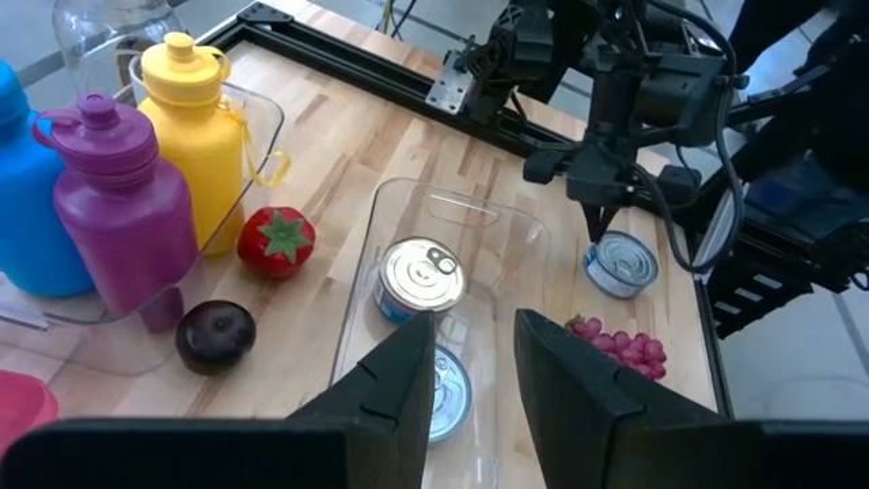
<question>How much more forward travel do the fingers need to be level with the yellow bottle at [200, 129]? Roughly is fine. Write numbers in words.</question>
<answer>nine inches</answer>
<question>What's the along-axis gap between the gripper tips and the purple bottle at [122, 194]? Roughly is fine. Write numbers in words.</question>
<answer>six inches</answer>
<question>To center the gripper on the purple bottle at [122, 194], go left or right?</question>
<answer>left</answer>
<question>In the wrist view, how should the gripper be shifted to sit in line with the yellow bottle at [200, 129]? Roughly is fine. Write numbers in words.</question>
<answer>seven inches to the left and one inch up</answer>
